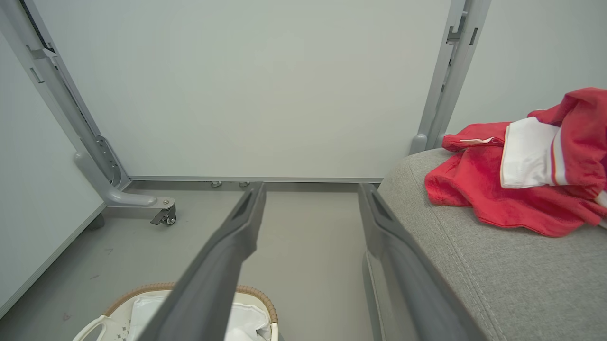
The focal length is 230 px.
Where along the depth axis is point x=368, y=127, counting from the camera? No need to be exact. 65 cm.
Point to the seat, then give the depth in cm. x=498, y=274, 21 cm
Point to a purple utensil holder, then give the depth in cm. Not visible.
